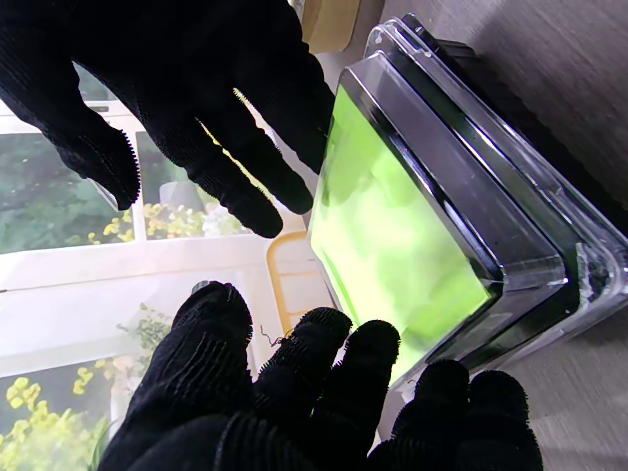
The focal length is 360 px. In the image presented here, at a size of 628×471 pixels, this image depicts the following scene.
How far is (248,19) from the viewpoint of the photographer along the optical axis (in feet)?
0.52

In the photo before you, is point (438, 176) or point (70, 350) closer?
point (438, 176)

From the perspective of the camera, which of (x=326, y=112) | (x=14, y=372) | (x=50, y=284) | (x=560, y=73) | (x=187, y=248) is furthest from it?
(x=187, y=248)

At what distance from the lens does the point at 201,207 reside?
1.448ft

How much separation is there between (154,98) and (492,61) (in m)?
0.15

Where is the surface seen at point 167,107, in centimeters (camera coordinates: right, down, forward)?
(-6.6, -5.8, 16.1)

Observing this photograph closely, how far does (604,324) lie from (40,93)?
0.21m

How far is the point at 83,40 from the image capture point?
0.429 ft

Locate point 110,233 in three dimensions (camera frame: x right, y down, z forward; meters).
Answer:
(-0.226, -0.002, 0.386)

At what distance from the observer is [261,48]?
0.17m

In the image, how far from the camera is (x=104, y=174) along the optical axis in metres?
0.12

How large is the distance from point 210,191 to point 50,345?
0.827ft

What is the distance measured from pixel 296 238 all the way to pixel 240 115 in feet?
0.91

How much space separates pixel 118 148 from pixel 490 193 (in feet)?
0.40

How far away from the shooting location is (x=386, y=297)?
159 millimetres

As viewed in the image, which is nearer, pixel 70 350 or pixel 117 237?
pixel 70 350

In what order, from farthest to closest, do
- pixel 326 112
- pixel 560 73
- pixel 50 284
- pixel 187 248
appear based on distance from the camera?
pixel 187 248 > pixel 50 284 > pixel 326 112 > pixel 560 73

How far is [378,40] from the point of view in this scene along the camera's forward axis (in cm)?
16.1

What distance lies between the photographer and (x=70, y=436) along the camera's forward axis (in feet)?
0.91

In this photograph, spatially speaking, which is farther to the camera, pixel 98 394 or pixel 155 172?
pixel 155 172

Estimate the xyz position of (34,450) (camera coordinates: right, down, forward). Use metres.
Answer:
(-0.222, 0.170, 0.264)

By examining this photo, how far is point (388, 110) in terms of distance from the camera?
14.2cm

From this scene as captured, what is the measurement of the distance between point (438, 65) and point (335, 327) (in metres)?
0.11
